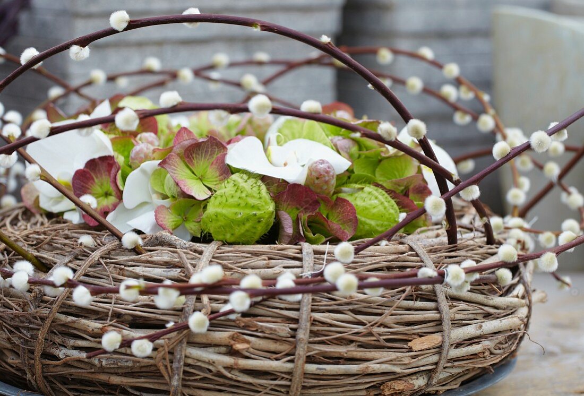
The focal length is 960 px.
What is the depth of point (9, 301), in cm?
63.4
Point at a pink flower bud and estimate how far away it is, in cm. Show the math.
Pixel: (321, 177)
Endpoints: (317, 160), (325, 194)
Apparent size = sqrt((325 - 317)^2 + (194 - 160)^2) = 35 px
True size: about 2.4 cm
Depth = focal length * true size / apparent size = 960 * 2.4 / 35 = 65.8 cm
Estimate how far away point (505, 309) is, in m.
0.650
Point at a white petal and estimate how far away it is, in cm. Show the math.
Pixel: (258, 160)
Endpoints: (229, 147), (297, 177)
Apparent size = sqrt((297 - 229)^2 + (177 - 147)^2) = 74 px
True size: about 5.1 cm
Depth = focal length * true size / apparent size = 960 * 5.1 / 74 = 66.2 cm
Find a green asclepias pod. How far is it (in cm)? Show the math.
Pixel: (239, 211)
Endpoints: (211, 234), (266, 188)
Apparent size = sqrt((266 - 211)^2 + (234 - 188)^2) = 72 px
True size: about 4.8 cm
Depth = focal length * true size / apparent size = 960 * 4.8 / 72 = 64.0 cm
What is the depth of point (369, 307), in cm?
60.8
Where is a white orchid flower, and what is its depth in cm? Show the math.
Pixel: (282, 158)
Endpoints: (226, 156), (350, 163)
Apparent size = sqrt((350 - 226)^2 + (163 - 156)^2) = 124 px
True size: about 8.7 cm
Depth = focal length * true size / apparent size = 960 * 8.7 / 124 = 67.4 cm
